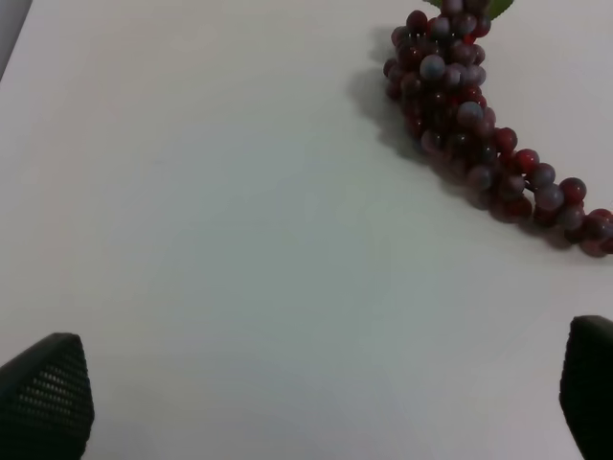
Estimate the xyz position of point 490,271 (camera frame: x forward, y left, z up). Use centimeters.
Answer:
(40.9, -12.7, -2.8)

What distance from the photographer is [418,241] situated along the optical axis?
422 mm

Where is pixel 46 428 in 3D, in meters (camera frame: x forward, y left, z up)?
(0.102, 0.046, -0.034)

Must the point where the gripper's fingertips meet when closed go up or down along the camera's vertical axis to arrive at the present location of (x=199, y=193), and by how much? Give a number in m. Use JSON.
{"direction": "up", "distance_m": 0.057}

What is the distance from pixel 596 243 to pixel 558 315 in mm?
57

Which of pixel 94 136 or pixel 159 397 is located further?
pixel 94 136

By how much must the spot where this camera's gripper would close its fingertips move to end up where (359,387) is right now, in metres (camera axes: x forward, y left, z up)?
(0.246, -0.028, -0.070)

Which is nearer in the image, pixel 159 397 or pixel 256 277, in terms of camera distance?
pixel 159 397

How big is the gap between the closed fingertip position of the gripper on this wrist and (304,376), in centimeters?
25.7

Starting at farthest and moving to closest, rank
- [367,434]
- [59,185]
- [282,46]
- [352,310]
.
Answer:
[282,46] > [59,185] > [352,310] > [367,434]

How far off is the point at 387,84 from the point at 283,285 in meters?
0.202

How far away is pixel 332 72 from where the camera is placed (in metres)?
0.511

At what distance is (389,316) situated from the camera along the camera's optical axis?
1.282ft

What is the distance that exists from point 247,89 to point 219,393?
260 millimetres

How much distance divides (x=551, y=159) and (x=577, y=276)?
10.2 cm

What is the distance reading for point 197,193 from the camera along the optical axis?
1.453 feet

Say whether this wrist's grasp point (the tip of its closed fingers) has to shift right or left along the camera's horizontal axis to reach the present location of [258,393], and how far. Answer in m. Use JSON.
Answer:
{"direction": "left", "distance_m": 0.035}

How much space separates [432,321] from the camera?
38.9 cm

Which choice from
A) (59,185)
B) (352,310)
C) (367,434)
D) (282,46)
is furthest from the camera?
(282,46)

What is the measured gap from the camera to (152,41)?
531mm

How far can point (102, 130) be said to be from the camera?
0.475 meters

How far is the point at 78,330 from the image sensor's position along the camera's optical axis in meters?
0.385

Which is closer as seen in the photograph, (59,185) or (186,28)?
(59,185)

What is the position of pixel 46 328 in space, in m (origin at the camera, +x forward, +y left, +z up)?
(0.386, 0.172, -0.063)

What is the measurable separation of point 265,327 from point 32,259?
0.566ft

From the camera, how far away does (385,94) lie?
0.497m

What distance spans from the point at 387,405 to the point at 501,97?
0.925 ft
